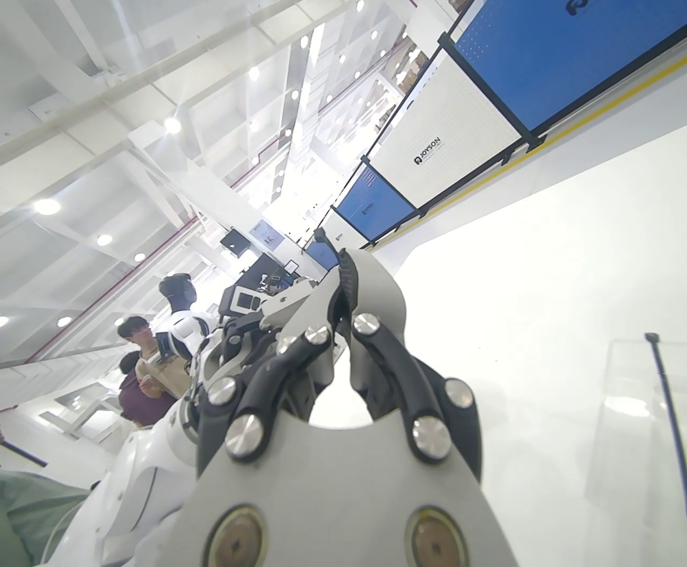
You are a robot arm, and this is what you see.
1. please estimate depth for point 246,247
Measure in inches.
194.9 in.
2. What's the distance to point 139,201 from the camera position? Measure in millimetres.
5490 mm.
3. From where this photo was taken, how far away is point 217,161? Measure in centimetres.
614.6 cm.
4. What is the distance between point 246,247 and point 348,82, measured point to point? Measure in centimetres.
573.3 cm.
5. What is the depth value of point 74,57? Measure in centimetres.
363.7 cm.
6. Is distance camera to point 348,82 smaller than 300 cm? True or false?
False.
